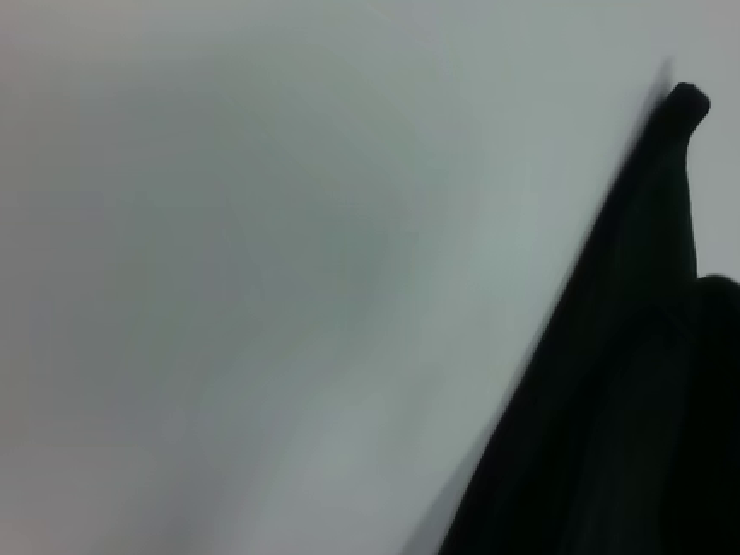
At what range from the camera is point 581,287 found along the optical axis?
272mm

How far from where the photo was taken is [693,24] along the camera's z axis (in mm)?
318

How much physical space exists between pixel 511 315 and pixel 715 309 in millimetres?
133

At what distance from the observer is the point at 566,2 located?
231 millimetres

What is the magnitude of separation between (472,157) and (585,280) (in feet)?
0.263

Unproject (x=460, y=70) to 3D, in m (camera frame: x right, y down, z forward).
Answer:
(0.017, -0.039, 0.196)

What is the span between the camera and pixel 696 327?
336mm

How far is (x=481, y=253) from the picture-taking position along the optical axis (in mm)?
216

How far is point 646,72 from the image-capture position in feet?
0.942

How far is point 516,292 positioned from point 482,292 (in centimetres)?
1.8

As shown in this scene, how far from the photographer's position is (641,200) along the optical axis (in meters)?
0.299

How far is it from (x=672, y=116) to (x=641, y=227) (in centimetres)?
3.5

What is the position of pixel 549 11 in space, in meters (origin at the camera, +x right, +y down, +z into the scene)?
(0.038, -0.056, 0.224)

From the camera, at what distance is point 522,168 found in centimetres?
22.6

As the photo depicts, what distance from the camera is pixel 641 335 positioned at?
12.33 inches

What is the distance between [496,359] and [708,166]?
0.524ft

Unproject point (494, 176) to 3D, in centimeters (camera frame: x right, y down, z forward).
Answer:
(2.5, -2.1, 21.5)
